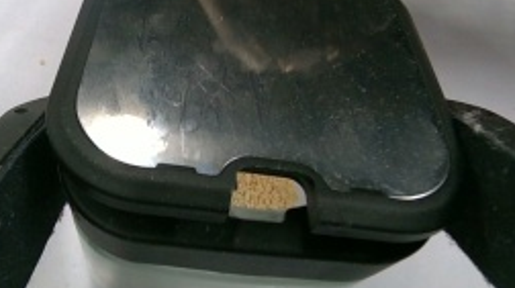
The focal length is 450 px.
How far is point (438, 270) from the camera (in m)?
0.17
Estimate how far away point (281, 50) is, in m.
0.09
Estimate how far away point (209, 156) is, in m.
0.07
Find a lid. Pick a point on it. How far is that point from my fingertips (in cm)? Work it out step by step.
Where the fingertips would meet: pixel (237, 122), depth ~ 11.2 cm
Lid: pixel (244, 68), depth ~ 8.1 cm
Forward = object depth - fingertip depth = 8.1 - 11.2 = -3.1 cm
Right of the fingertips ~ -0.1 cm
Down from the fingertips ~ -1.0 cm
Straight-line distance = sqrt(forward**2 + right**2 + down**2) = sqrt((-3.1)**2 + (-0.1)**2 + (-1.0)**2) = 3.3 cm
